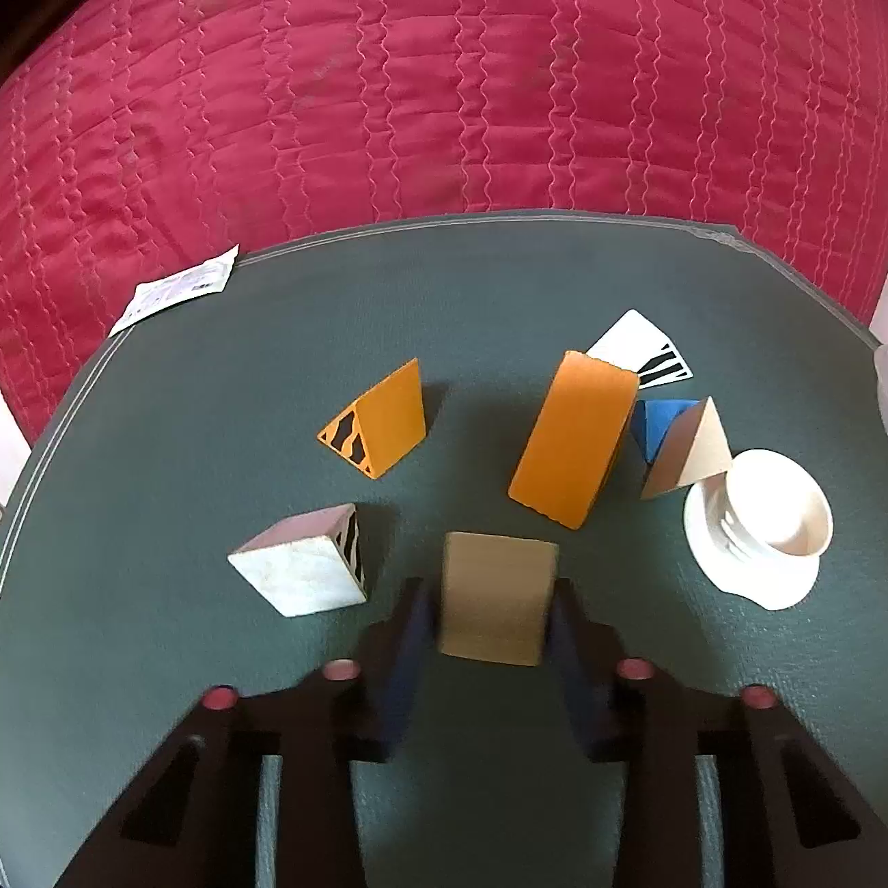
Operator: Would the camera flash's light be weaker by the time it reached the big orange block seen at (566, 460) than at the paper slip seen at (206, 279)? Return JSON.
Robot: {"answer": "no"}
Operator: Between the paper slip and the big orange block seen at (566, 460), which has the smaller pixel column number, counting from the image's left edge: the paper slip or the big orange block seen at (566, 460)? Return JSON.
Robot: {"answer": "the paper slip"}
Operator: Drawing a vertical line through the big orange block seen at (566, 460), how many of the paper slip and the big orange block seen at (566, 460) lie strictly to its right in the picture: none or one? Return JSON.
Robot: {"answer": "none"}
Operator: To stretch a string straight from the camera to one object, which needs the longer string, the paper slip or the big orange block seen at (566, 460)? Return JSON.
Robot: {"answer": "the paper slip"}
